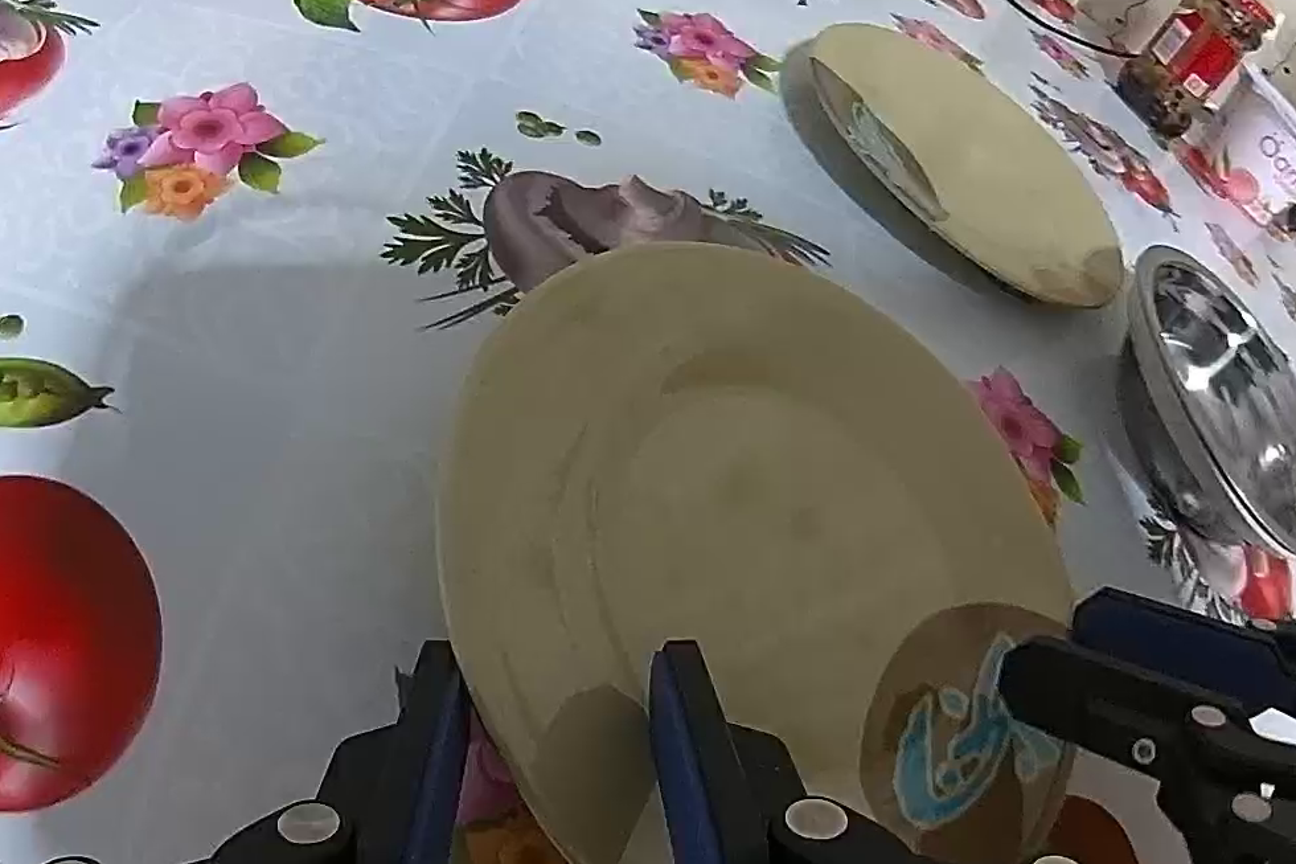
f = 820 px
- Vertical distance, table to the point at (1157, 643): 41 millimeters
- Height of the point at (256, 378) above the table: 0 millimeters
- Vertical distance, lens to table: 148 millimeters
